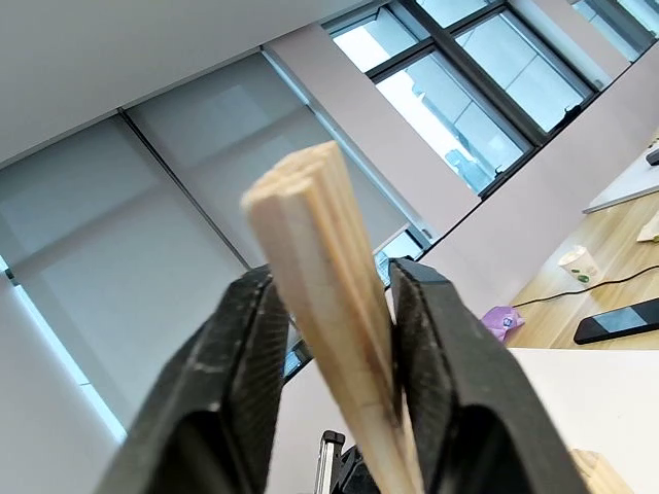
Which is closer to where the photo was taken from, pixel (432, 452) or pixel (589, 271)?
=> Pixel (432, 452).
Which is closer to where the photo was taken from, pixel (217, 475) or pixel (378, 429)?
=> Pixel (217, 475).
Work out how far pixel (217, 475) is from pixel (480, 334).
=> 6 cm.
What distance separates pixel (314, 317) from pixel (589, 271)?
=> 96 cm.
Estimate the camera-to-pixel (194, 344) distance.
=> 6 cm.
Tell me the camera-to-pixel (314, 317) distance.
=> 7 cm.
